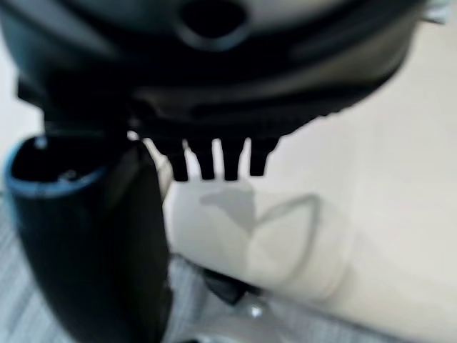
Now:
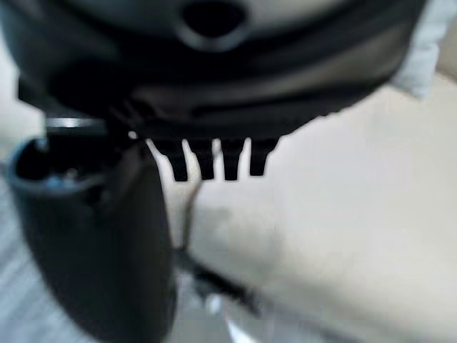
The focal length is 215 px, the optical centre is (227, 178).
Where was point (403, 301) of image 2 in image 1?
[421, 311]
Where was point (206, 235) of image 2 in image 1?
[178, 250]
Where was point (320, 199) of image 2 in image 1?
[301, 191]
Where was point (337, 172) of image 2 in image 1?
[323, 150]
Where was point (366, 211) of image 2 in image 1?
[365, 196]
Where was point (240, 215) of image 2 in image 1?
[205, 226]
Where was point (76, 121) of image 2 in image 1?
moved
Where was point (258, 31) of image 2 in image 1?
on the gripper
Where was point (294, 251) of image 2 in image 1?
[273, 261]
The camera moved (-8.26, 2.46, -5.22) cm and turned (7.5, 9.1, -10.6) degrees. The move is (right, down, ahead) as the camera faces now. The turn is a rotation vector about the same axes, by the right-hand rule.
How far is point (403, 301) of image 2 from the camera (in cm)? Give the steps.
Same point in image 1: (421, 311)
Lens distortion: small
Without the rotation = (421, 311) rotated by (-7.5, -9.1, 10.6) degrees = (353, 366)
Parallax in y = 366 − 301 = 65 px
Pixels from centre = 366 − 178 = 188 px
Depth = (focal length × move down − pixels from centre × move ahead) ÷ parallax = (215 × 2.46 − 188 × (-5.22)) ÷ 65 = (528.9 − (-981.36)) ÷ 65 = 1510.26 ÷ 65 = 23.2 cm
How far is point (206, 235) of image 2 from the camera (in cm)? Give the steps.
Same point in image 1: (178, 250)
Lens distortion: small
Without the rotation = (178, 250) rotated by (-7.5, -9.1, 10.6) degrees = (120, 273)
Parallax in x = 120 − 206 = -86 px
Pixels from centre = 120 − 227 = -107 px
Depth = (focal length × move right − pixels from centre × move ahead) ÷ parallax = (215 × (-8.26) − (-107) × (-5.22)) ÷ (-86) = (-1775.9 − 558.54) ÷ (-86) = -2334.44 ÷ (-86) = 27.1 cm
